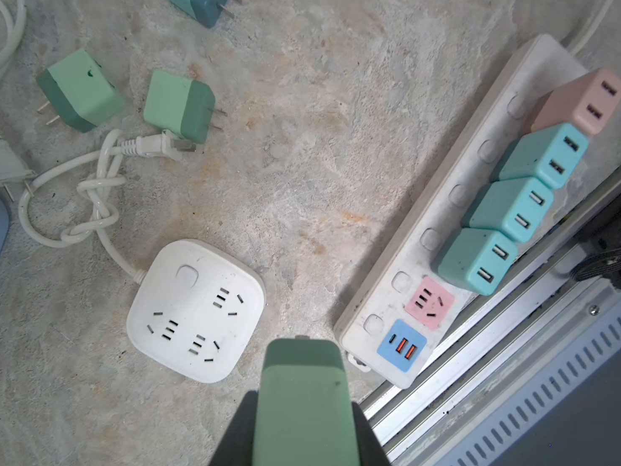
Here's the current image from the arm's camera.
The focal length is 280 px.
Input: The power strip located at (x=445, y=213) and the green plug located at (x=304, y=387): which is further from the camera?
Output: power strip
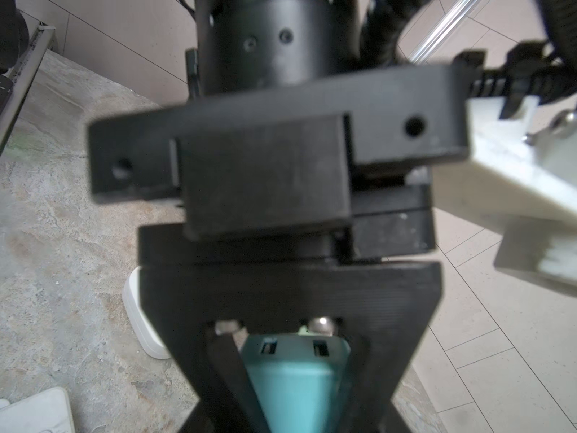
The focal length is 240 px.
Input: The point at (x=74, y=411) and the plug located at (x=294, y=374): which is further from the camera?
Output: point at (x=74, y=411)
